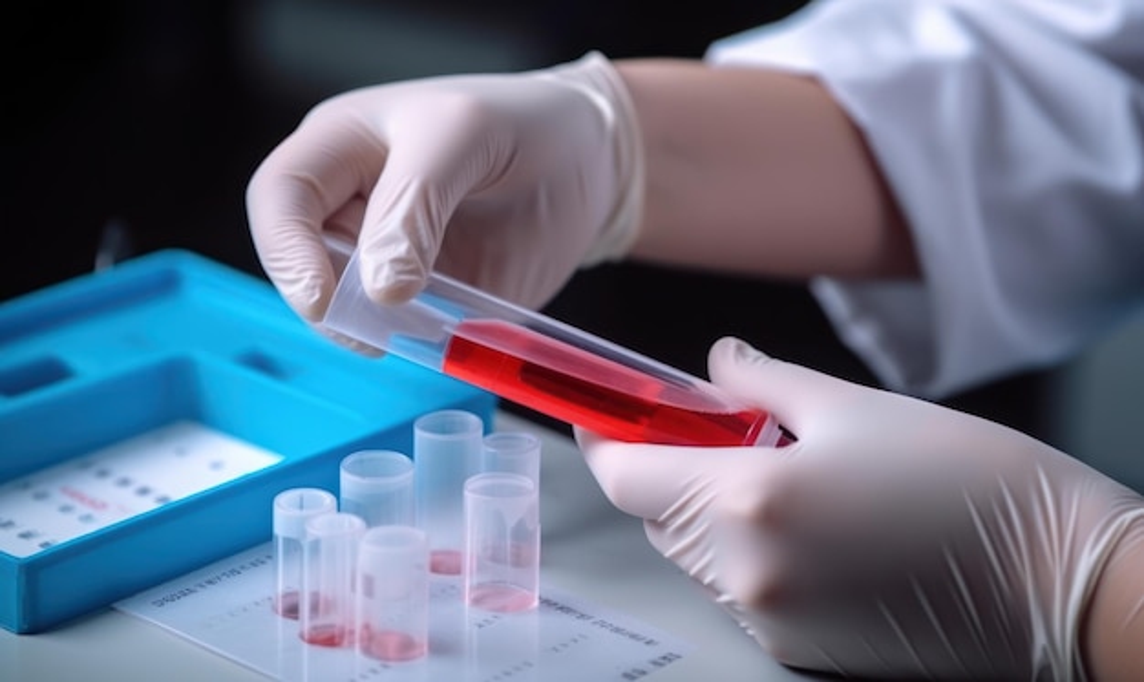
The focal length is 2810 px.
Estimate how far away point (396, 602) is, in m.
0.730
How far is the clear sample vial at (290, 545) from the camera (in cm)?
74.4
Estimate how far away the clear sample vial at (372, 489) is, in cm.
75.9
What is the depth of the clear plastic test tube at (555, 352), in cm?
76.5
